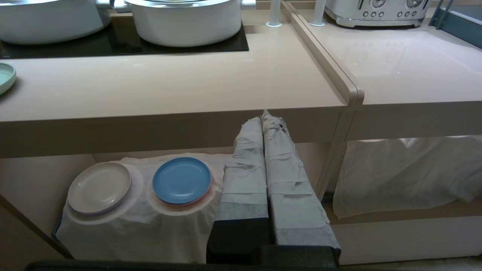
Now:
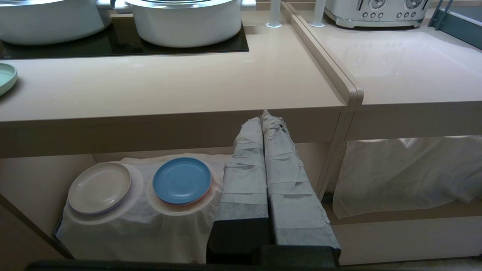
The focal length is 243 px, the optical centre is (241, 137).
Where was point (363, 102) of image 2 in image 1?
[364, 102]
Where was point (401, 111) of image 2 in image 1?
[401, 111]
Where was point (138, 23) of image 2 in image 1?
[137, 22]
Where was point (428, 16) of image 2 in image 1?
[429, 15]
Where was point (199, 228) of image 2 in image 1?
[199, 228]
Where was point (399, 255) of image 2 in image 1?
[399, 255]
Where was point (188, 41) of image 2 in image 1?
[187, 40]
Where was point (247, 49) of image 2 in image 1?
[247, 49]
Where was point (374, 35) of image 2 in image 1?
[375, 34]
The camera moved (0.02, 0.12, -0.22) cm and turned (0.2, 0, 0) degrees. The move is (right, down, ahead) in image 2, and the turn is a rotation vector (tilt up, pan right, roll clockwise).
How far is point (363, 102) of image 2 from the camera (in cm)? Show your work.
Match in image 1: (364, 102)
Lens distortion: small
Without the rotation = (364, 102) rotated by (-0.2, 0, 0) degrees = (364, 103)
Shift in x = 364 − 363 = 1 px, too small to triangulate
Estimated depth ≈ 46.9 cm
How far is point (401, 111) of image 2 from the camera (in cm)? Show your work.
Match in image 1: (401, 111)
Lens distortion: small
Without the rotation = (401, 111) rotated by (-0.2, 0, 0) degrees = (401, 112)
Shift in y = 112 − 111 = 1 px, too small to triangulate
Estimated depth ≈ 48.1 cm
